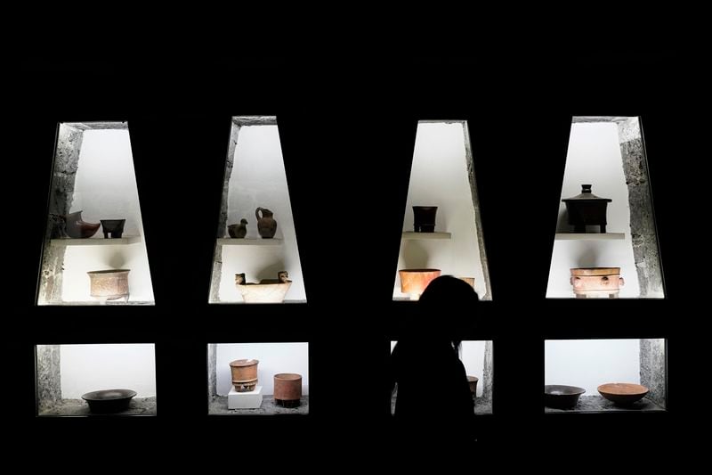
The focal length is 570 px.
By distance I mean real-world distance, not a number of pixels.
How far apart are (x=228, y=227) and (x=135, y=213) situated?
484mm

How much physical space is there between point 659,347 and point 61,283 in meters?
2.84

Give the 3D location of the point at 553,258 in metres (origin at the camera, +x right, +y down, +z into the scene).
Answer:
(0.97, 0.10, 2.81)

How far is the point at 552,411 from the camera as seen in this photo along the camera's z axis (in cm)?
259

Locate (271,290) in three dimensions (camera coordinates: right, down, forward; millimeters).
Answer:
(-381, 238, 2596)

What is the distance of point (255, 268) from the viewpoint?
2.76m

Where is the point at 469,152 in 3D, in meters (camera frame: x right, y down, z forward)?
(0.52, -0.39, 2.65)

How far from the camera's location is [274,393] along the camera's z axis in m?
2.64

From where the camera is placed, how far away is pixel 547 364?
277cm

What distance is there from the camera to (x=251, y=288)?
8.46 feet

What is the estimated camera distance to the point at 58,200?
2.67 metres

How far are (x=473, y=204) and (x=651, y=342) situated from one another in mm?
1072

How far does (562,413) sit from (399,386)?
47.8 inches

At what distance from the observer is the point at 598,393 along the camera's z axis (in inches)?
111

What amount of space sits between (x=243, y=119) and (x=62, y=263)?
43.7 inches

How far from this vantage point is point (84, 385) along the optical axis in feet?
9.09

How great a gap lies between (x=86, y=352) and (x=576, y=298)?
91.0 inches

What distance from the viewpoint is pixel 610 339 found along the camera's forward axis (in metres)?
2.80
